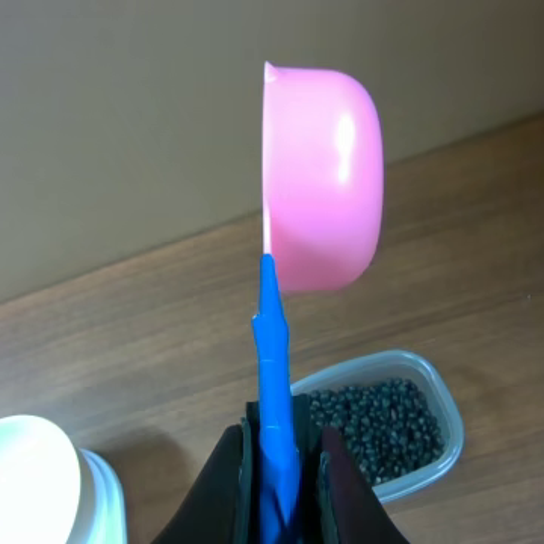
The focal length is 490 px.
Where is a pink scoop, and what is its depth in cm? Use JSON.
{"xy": [322, 127], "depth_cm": 13.6}
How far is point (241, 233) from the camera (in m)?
0.68
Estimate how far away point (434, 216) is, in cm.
62.2
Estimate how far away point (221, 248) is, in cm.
66.6
